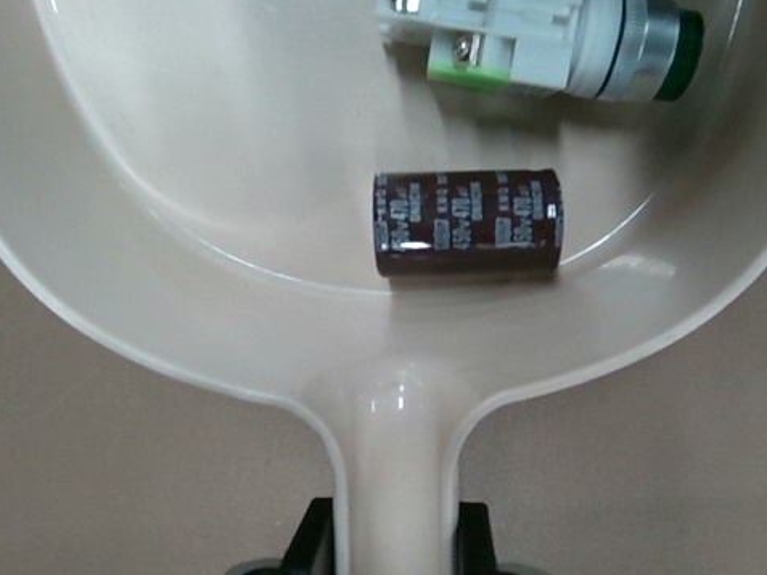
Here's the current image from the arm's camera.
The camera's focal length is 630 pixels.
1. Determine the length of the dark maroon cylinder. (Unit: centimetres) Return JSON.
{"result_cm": 5.1}
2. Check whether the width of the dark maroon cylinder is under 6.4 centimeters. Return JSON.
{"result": true}
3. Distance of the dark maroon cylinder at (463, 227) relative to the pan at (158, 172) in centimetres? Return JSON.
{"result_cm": 9.0}
